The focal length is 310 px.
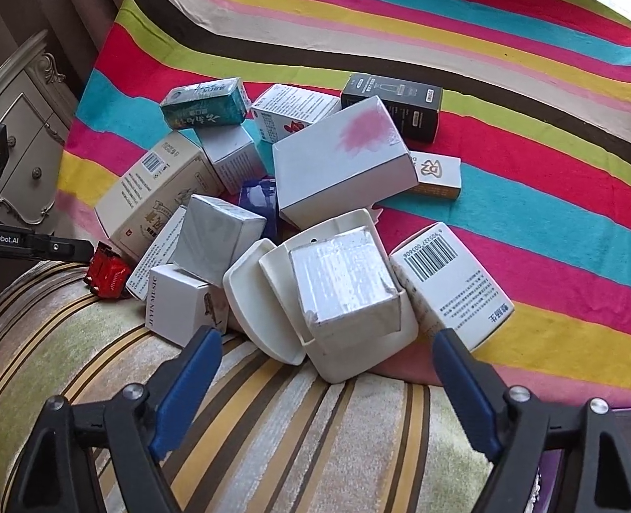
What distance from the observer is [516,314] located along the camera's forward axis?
0.567 ft

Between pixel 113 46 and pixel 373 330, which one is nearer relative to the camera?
pixel 373 330

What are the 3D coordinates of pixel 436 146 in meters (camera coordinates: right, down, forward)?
(0.105, -0.095, 0.241)

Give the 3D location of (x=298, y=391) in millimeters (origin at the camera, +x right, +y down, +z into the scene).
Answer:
(-9, 71, 150)

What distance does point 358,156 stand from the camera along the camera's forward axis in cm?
17.8

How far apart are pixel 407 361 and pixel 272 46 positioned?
0.406 m

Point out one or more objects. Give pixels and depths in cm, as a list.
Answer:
- white hinged tray [273,314]: 16.1 cm
- foil-wrapped block [342,279]: 13.1 cm
- black box [393,101]: 21.8 cm
- car [108,274]: 19.6 cm
- large barcode [430,257]: 15.7 cm

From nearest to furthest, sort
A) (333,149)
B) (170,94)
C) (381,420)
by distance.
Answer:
(381,420) → (333,149) → (170,94)

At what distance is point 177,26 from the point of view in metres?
0.322

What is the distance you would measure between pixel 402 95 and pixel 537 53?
313 mm

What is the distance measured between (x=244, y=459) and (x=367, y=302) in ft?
0.285

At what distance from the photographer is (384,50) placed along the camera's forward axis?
325 mm

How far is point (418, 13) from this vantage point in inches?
13.81

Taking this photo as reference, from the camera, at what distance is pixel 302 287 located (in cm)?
13.4

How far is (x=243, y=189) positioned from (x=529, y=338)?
0.737 ft

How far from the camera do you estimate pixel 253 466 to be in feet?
0.349

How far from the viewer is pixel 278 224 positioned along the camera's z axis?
8.12 inches

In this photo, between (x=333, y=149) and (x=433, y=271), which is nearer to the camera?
(x=433, y=271)
